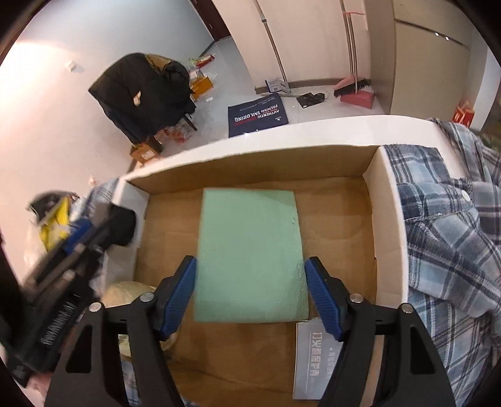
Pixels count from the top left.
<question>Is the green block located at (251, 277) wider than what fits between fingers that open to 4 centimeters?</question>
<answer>Yes</answer>
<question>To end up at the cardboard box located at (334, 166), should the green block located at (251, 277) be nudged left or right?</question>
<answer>Right</answer>
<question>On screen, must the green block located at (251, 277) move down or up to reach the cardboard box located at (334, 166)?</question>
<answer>Up</answer>
